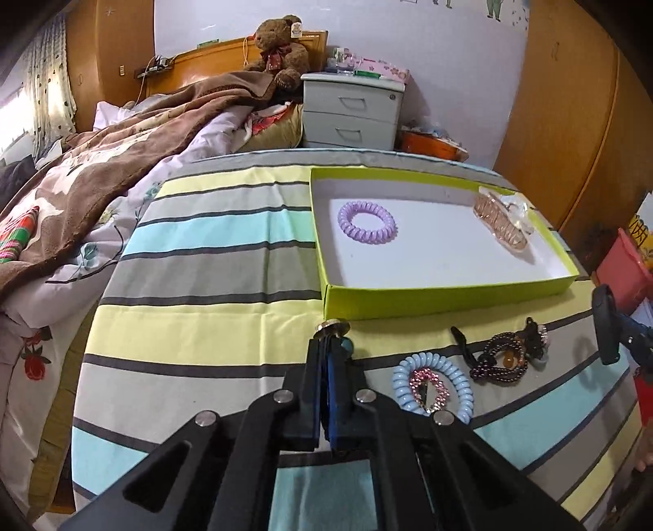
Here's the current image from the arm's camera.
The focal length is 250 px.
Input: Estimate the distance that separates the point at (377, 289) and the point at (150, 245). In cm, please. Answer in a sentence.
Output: My estimate is 20.7 cm.
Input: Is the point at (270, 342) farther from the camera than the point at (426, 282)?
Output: no
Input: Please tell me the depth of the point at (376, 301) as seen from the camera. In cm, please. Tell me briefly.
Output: About 14.2 cm.
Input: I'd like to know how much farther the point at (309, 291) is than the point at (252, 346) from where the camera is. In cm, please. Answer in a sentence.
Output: My estimate is 2.8 cm.
